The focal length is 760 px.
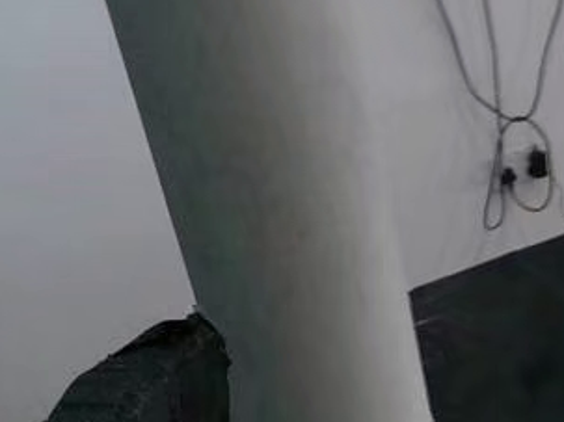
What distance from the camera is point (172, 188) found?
15.4cm

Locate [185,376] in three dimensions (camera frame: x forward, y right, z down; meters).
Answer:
(0.089, -0.011, 0.019)

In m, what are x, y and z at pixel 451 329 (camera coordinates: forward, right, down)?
(0.360, 0.083, 0.059)

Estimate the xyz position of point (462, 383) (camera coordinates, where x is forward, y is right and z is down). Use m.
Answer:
(0.316, 0.078, 0.075)

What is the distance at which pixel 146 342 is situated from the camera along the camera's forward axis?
96 millimetres

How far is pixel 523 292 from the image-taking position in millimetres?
380

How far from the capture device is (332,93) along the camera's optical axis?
0.14 meters

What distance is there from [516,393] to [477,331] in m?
0.05

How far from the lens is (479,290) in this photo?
0.39 metres

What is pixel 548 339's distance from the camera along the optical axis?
0.34 meters

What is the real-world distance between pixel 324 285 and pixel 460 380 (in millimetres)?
190

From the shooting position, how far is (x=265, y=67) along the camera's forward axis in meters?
0.14

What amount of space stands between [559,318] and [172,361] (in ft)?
0.99

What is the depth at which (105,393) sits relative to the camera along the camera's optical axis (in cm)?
8.1

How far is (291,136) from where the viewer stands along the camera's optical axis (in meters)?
0.14
